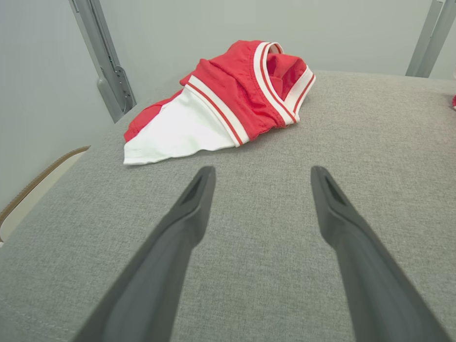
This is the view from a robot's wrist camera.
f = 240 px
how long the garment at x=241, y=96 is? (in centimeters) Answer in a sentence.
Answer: From one end to the other, the garment at x=241, y=96 is roughly 25 centimeters.
